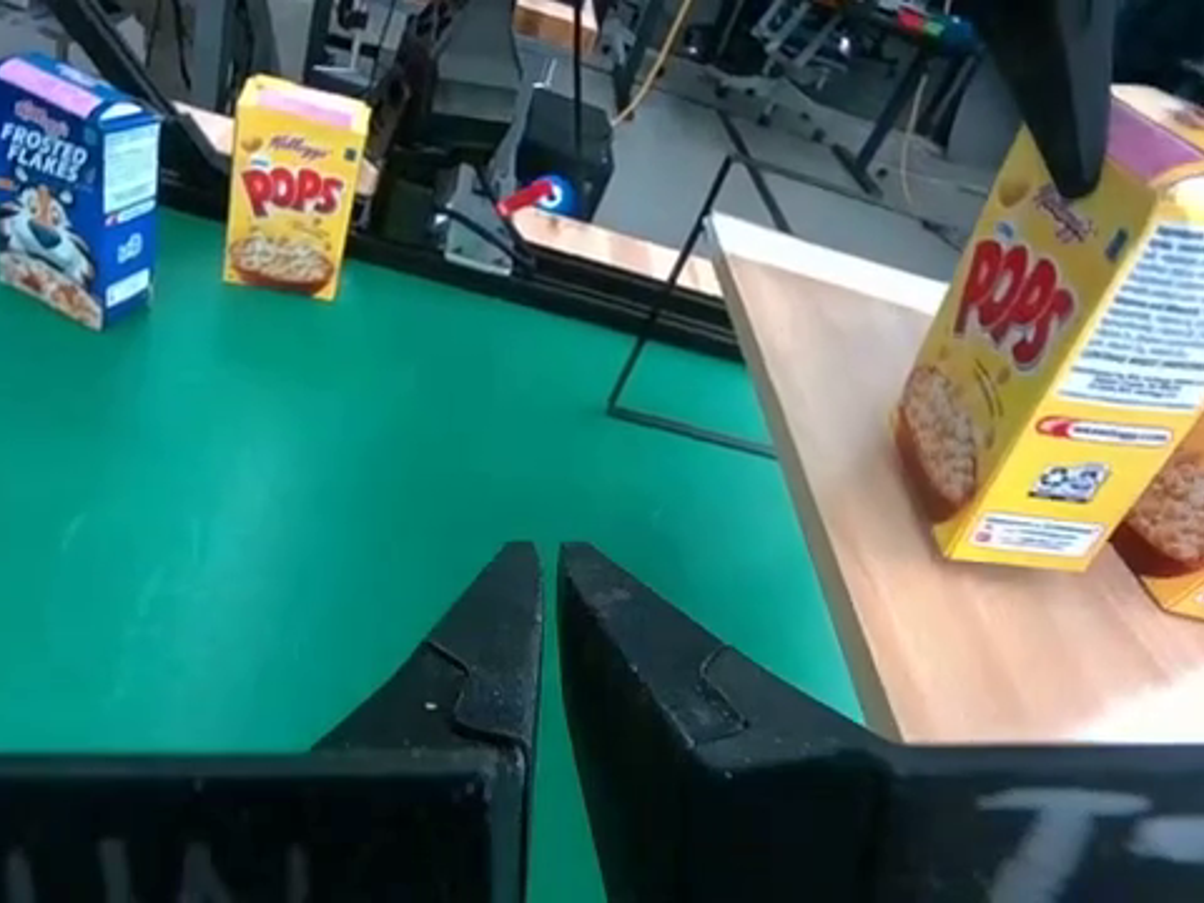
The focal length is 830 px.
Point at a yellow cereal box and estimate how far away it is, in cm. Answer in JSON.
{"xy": [1119, 289], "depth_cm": 20.1}
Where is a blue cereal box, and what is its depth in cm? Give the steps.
Location: (71, 129)
Opposite edges: (72, 68), (72, 317)
Size in the image = 317 - 68 = 249 px
Actual size ≈ 13.0 cm
Depth = focal length × actual size / size in the image = 830 × 13.0 / 249 = 43.3 cm
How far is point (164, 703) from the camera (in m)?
0.311
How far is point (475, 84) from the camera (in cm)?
52.3
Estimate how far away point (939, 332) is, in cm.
28.2
